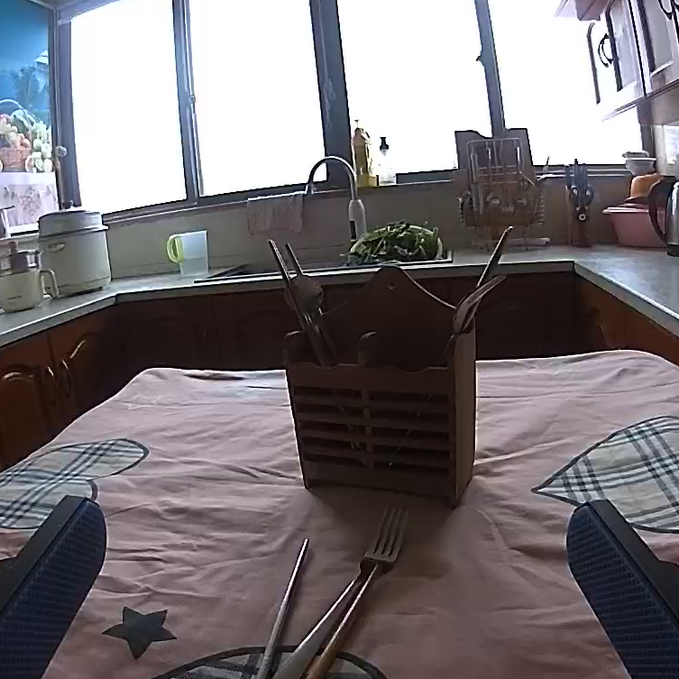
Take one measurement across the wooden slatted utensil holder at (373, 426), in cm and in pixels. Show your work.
Real size ≈ 18.7 cm
Opposite edges: (380, 270), (380, 490)
Size in the image = 490 - 270 = 220 px
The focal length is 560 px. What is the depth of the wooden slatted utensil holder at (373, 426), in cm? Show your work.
Distance = focal length * real size / size in the image = 560 * 18.7 / 220 = 47.6 cm
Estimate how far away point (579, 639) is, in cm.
25.1
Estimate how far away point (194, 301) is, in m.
1.679
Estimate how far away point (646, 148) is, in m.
1.917
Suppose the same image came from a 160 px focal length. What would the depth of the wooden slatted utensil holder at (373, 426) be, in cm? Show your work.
Distance = focal length * real size / size in the image = 160 * 18.7 / 220 = 13.6 cm
